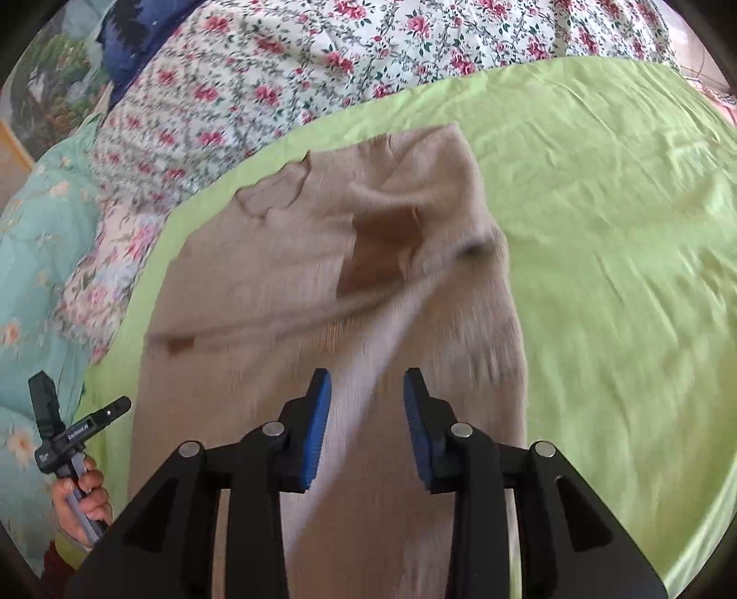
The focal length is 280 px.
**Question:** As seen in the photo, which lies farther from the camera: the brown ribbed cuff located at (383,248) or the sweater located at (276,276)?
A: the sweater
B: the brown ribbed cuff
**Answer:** A

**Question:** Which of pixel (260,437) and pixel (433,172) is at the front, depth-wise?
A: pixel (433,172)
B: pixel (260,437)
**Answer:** B

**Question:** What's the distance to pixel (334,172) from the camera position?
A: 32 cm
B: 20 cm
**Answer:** A

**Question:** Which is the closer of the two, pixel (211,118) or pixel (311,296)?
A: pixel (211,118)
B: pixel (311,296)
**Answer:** B

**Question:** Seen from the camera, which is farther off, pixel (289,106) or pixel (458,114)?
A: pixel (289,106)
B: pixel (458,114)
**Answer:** A

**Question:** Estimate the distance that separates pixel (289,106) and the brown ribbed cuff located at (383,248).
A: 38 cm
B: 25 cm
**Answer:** A

